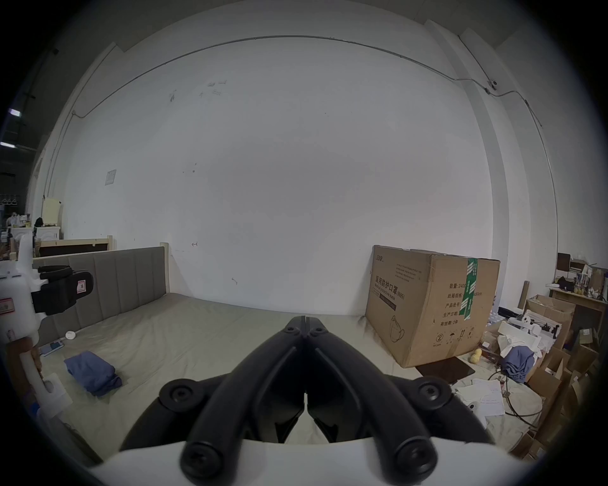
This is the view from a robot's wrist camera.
| pixel (412, 353) or pixel (212, 225) in front | pixel (412, 353) |
| dist pixel (412, 353) to pixel (298, 197) | 107.5 centimeters |
| pixel (212, 225) to pixel (385, 238) straight line | 120.3 centimeters |
| pixel (440, 237) ↔ pixel (232, 114) distance | 190.6 centimeters |
